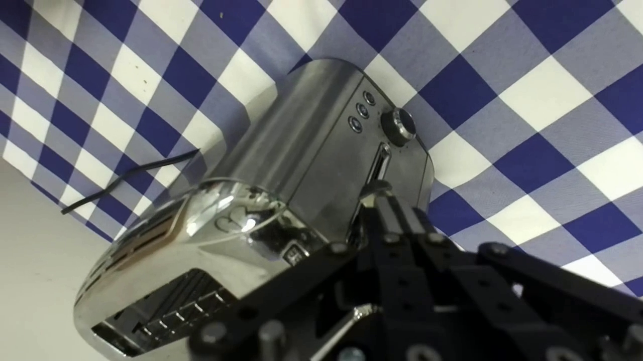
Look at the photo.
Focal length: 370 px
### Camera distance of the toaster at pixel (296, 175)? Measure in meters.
Approximately 0.19 m.

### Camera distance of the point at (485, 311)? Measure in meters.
Approximately 0.09 m.

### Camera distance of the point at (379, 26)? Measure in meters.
Approximately 0.28 m.

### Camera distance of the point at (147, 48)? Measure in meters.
Approximately 0.35 m.

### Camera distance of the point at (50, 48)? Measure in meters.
Approximately 0.37 m.

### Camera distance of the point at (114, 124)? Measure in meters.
Approximately 0.41 m.

